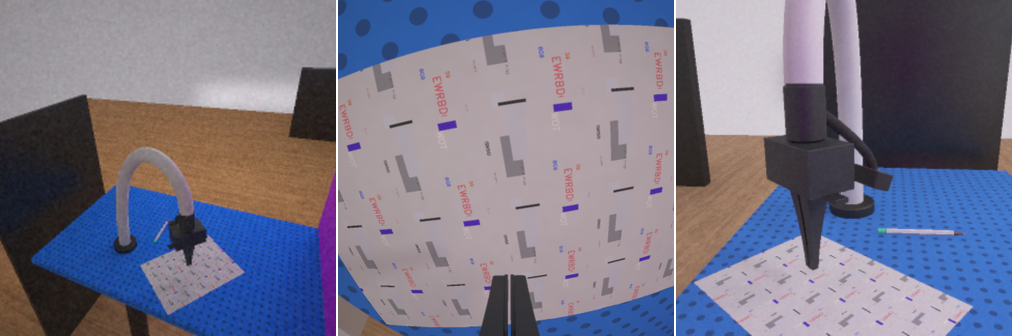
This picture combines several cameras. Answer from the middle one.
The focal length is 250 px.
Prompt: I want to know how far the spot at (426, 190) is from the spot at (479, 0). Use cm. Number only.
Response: 10.4

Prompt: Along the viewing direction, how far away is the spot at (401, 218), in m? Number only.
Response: 0.142

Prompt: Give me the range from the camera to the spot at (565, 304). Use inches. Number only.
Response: 6.9

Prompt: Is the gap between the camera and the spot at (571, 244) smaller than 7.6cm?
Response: nope

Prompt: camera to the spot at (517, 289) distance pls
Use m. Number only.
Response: 0.102

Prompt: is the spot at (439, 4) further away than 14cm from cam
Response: nope

